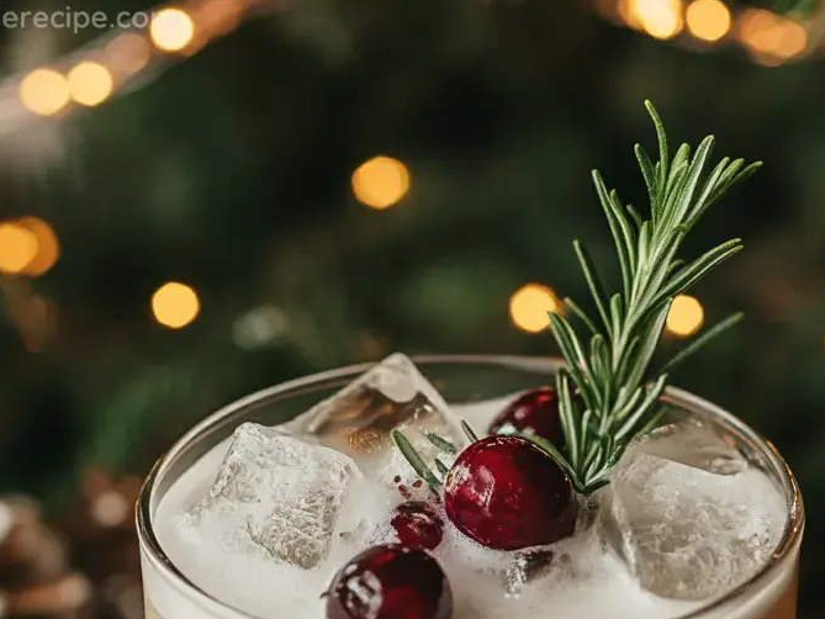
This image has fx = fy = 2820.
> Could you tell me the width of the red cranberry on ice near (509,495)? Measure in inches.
0.6 inches
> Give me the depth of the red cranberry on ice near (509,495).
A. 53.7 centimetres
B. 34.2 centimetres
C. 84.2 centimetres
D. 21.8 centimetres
B
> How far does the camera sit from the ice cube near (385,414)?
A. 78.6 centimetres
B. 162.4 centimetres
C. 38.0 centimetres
C
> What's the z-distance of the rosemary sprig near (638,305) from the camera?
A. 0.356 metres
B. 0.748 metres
A
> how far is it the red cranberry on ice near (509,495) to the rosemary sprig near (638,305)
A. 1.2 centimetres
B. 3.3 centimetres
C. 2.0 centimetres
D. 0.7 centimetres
B
